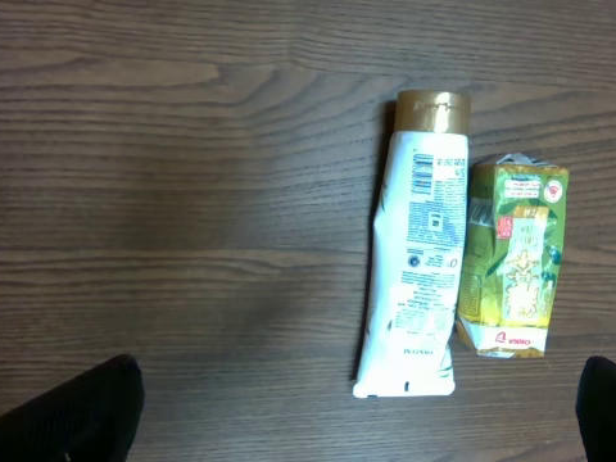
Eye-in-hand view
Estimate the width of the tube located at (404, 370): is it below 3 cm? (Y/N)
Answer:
N
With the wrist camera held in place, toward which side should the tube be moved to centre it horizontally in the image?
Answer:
left
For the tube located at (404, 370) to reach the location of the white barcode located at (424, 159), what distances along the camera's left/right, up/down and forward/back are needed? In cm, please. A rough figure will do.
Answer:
right: 1 cm; up: 14 cm; back: 3 cm
